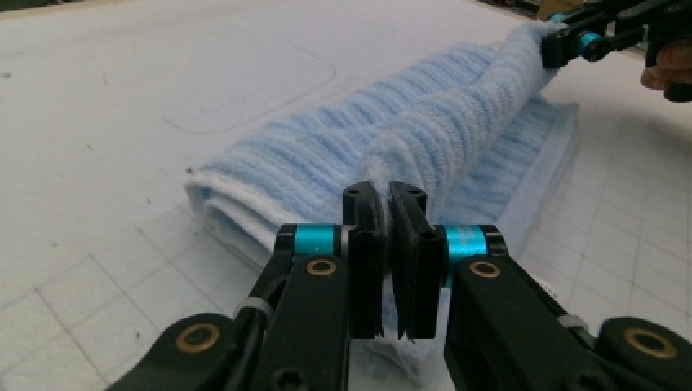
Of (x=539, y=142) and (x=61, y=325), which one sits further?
(x=539, y=142)

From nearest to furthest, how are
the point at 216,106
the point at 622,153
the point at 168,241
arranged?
1. the point at 168,241
2. the point at 216,106
3. the point at 622,153

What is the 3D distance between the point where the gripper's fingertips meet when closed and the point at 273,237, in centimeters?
4.1

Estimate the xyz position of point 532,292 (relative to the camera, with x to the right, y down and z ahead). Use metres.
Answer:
(0.033, 0.017, 0.063)

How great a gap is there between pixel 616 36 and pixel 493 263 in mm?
245

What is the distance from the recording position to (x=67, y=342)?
120mm

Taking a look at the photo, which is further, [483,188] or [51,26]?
[51,26]

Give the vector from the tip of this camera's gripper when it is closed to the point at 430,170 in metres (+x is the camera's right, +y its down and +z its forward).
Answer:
(0.022, -0.012, 0.025)

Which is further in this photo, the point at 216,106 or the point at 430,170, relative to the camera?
the point at 216,106

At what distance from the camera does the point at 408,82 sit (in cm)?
22.9

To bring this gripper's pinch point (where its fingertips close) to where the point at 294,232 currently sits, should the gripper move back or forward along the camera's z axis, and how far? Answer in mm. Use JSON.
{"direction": "back", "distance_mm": 27}

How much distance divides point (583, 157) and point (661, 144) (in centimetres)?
9.0

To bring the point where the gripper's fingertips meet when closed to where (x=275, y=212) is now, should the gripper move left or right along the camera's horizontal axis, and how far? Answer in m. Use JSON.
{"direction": "left", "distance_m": 0.036}

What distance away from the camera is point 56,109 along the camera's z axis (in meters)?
0.21

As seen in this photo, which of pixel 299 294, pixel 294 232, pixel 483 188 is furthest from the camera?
pixel 483 188

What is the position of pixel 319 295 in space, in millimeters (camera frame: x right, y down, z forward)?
(-5, 18, 63)

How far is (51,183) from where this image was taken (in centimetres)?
16.9

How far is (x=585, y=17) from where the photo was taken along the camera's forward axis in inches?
9.64

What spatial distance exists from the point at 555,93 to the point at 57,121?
1.259ft

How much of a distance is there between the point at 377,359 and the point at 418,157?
7.6 cm

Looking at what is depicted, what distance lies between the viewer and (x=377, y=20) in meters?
0.40

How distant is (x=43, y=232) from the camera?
150 mm

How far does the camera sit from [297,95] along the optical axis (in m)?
0.26

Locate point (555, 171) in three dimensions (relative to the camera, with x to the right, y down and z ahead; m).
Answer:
(0.137, -0.016, 0.230)

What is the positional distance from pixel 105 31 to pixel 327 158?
25.4 centimetres

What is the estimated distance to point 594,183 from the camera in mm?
233

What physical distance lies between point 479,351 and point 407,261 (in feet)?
0.08
